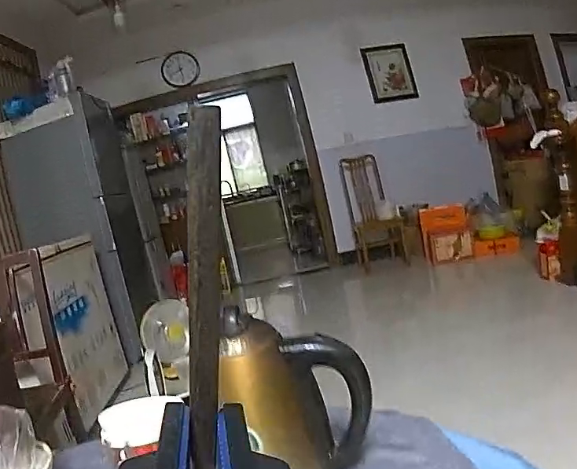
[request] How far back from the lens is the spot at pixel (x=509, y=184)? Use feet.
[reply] 15.1 ft
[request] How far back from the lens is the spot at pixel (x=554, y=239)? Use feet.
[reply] 9.6 ft
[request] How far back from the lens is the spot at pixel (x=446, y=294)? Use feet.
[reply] 10.6 ft
